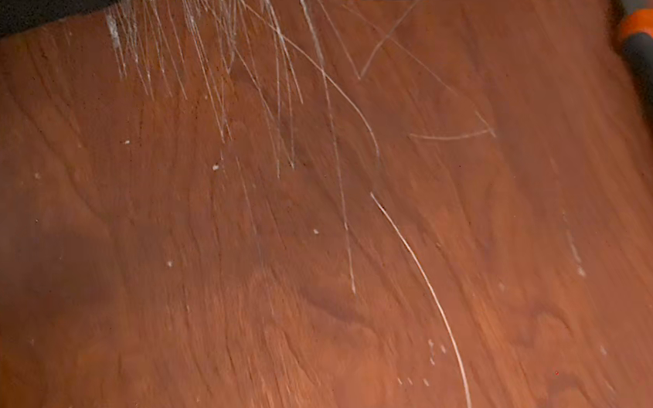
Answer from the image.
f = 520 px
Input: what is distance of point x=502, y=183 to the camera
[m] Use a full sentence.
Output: The camera is separated from point x=502, y=183 by 0.248m.
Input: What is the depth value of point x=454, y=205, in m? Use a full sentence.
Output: From the lens, point x=454, y=205 is about 0.245m away.
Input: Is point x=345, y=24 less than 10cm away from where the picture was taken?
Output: no
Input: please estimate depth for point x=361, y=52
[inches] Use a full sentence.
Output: The range from the camera to point x=361, y=52 is 10.6in.
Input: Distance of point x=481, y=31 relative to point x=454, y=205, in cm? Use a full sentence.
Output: The distance separating point x=454, y=205 and point x=481, y=31 is roughly 8.5cm.
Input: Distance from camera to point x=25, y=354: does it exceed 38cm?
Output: no
